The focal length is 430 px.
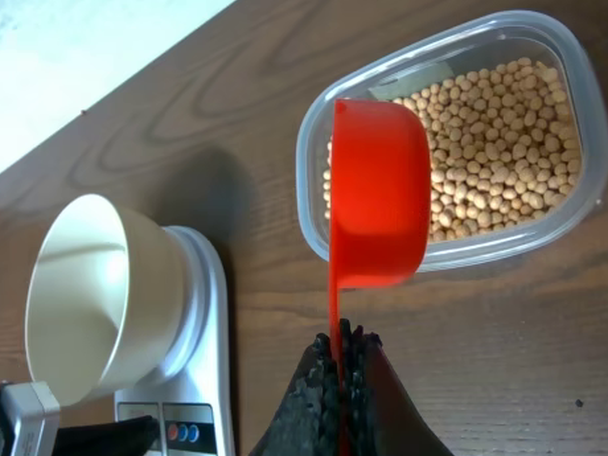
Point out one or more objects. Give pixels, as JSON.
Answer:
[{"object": "red scoop", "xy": [377, 192]}, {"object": "clear tub", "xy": [579, 99]}]

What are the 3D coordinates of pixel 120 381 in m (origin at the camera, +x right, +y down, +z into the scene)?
(-0.135, 0.113, 0.326)

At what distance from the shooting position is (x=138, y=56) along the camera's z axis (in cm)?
53.9

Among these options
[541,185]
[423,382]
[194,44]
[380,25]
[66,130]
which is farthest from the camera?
[66,130]

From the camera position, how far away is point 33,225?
69.9 cm

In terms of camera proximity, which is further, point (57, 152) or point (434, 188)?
point (57, 152)

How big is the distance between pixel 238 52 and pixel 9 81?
0.34 m

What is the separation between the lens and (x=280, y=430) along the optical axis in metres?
0.07

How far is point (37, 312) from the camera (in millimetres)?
400

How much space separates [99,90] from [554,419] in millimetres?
635

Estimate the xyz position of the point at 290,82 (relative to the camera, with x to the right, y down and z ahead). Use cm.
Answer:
(-1.2, -13.2, 38.9)

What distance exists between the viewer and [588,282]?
0.717 ft

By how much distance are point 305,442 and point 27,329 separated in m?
0.41

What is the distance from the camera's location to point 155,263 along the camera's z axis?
13.01 inches

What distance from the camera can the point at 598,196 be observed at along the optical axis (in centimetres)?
16.8

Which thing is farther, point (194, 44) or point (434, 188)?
point (194, 44)

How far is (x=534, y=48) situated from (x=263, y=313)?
26.8 cm

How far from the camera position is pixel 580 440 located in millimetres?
209
